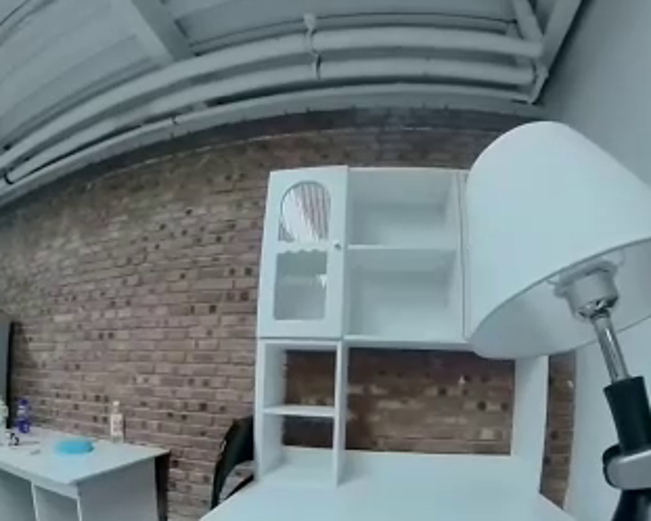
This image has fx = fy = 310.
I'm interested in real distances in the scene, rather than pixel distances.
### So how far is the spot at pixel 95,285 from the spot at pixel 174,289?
around 59.8 cm

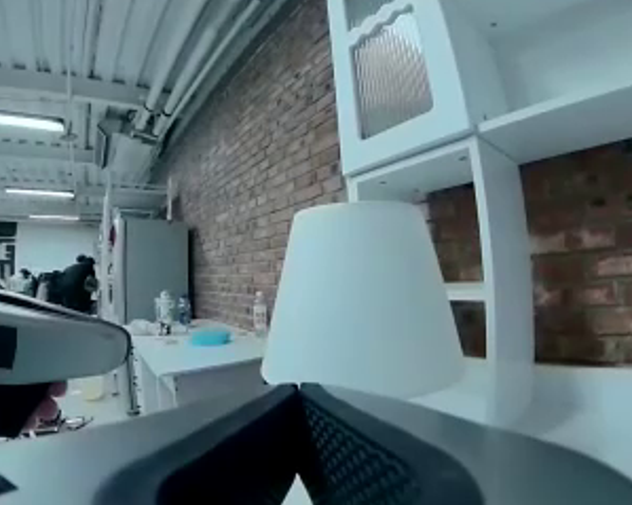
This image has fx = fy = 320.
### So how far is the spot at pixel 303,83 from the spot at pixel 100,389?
around 275.6 cm

